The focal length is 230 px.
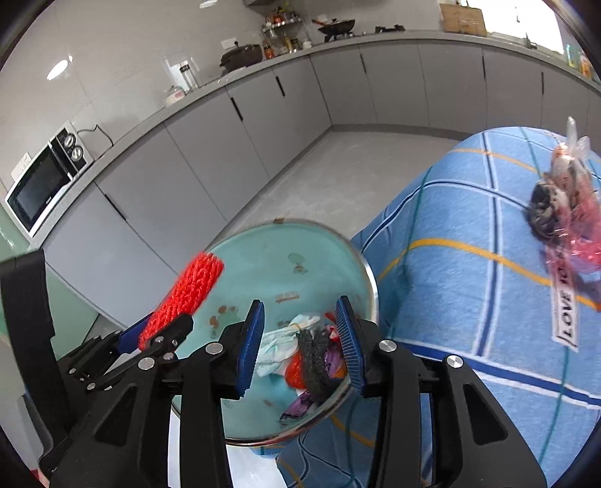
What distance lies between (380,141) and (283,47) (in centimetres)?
136.5

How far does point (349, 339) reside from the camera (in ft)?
0.287

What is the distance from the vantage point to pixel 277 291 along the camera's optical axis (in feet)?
1.078

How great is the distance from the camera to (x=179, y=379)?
0.207 ft

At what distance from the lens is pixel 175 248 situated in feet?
3.358

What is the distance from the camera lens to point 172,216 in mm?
966

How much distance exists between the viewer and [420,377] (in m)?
0.063

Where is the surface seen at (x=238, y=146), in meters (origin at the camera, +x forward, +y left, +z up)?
(1.149, 0.317, 0.545)

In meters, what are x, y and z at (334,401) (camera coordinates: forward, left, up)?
(0.117, -0.023, -0.094)

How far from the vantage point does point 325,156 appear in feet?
5.124

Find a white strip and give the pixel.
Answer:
(566, 314)

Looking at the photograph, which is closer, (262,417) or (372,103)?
(262,417)

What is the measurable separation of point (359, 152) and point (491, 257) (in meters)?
1.525

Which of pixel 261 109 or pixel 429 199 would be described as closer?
pixel 429 199

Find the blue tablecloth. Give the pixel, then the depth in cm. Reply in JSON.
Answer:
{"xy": [469, 300], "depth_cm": 11.0}

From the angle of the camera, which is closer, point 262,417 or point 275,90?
point 262,417

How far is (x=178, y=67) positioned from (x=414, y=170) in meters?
1.739

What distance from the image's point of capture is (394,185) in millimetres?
1146

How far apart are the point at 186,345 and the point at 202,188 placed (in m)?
0.982
